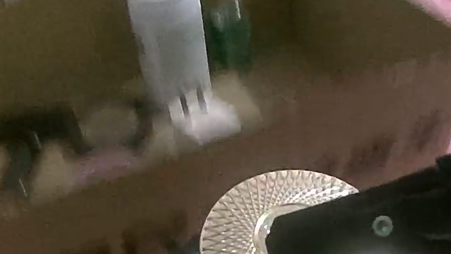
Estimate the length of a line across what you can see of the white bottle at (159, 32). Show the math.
Actual span ~ 5.0 cm
Endpoints: (135, 36), (203, 25)
Span in pixels = sqrt((203 - 135)**2 + (36 - 25)**2) = 69 px
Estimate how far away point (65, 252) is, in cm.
19.2
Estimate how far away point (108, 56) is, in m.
0.377
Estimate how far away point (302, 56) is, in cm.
43.7
